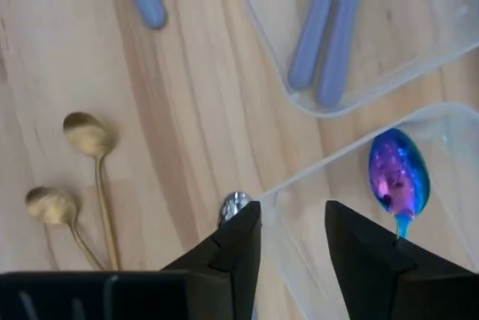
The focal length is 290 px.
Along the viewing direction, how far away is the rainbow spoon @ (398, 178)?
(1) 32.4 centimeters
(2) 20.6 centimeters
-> 2
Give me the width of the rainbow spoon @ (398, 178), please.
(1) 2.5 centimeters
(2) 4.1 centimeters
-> 2
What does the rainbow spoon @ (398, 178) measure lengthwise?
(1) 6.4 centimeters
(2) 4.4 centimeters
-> 1
